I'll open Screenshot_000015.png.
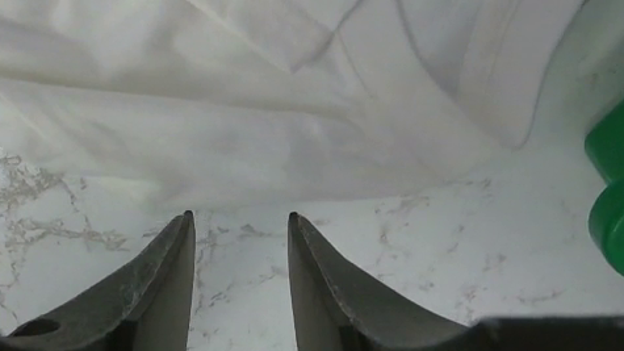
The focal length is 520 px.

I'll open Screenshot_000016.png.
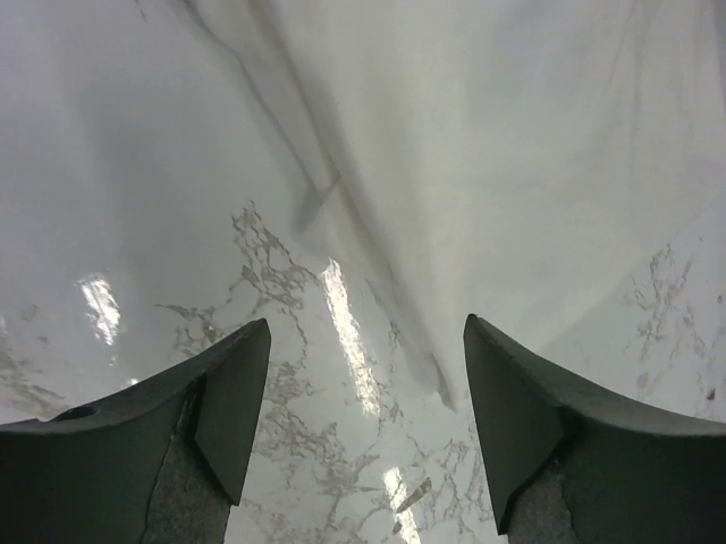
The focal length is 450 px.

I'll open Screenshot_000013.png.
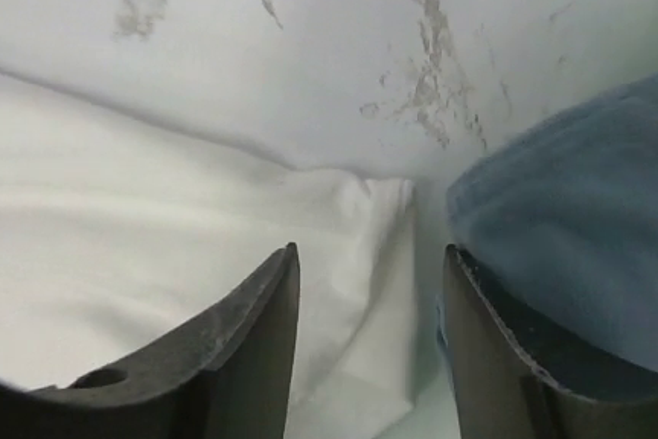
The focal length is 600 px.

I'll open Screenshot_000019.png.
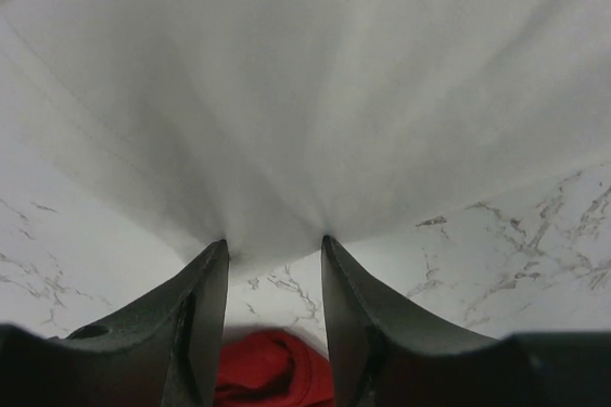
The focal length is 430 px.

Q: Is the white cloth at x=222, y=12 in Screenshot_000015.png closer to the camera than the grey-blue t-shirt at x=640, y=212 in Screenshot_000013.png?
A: Nope.
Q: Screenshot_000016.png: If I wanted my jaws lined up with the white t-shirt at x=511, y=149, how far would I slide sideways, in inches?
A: Right: 3.1 in.
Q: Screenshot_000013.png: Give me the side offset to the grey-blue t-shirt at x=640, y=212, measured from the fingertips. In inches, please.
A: Right: 2.4 in.
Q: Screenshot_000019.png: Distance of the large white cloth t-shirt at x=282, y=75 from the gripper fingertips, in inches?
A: Approximately 2.5 in.
